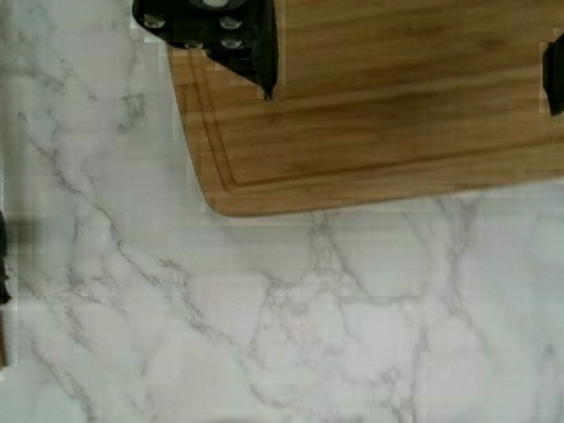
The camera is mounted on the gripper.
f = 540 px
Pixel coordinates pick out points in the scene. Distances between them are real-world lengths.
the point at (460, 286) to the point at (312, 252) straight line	10.6 cm
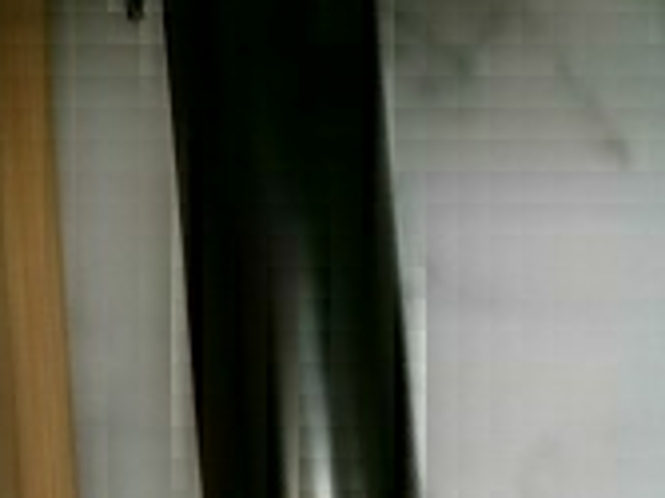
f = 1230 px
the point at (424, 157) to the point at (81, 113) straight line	5.9 cm
